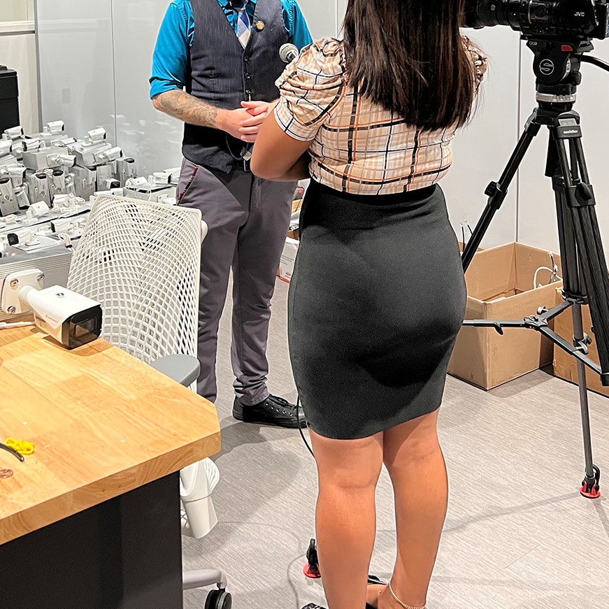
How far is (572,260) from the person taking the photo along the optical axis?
2158 millimetres

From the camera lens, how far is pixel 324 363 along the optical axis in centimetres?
172

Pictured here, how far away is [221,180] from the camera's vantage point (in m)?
2.68

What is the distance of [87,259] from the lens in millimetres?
2154

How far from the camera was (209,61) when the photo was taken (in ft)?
8.63

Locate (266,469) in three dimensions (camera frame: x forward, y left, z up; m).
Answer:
(2.73, 0.11, -0.47)

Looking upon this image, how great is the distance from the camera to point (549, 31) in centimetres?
186

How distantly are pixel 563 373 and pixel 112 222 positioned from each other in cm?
180

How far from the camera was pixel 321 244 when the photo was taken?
66.4 inches

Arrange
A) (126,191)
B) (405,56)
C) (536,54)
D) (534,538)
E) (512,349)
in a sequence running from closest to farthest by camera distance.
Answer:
1. (405,56)
2. (536,54)
3. (534,538)
4. (512,349)
5. (126,191)

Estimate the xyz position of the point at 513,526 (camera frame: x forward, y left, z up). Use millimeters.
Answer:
(2472, -536, -568)

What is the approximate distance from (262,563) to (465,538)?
1.69ft

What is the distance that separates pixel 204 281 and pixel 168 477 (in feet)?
4.38

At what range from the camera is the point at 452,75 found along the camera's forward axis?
1.56 metres

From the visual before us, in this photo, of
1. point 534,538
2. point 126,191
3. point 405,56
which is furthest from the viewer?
point 126,191

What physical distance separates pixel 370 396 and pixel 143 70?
3.89 metres

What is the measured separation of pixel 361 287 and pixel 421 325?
13 centimetres

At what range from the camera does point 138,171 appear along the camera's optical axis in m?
5.43

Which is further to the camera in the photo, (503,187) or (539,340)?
(539,340)

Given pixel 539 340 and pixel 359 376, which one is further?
pixel 539 340

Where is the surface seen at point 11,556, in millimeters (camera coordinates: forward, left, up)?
(1308, 394, -338)

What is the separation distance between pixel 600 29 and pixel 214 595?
1.41m

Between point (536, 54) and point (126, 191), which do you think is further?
point (126, 191)
